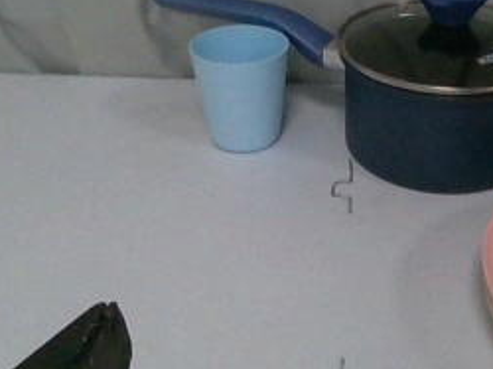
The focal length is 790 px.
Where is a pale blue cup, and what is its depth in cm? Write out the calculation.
Location: (239, 60)
Edges: (238, 24), (238, 150)
Size in pixels = 150 − 24 = 126 px
Actual size ≈ 10.2 cm
Distance from the camera = focal length × actual size / size in pixels = 790 × 10.2 / 126 = 64.0 cm
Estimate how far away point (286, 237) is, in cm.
53.2
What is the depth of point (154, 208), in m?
0.560
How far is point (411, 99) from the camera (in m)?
0.537
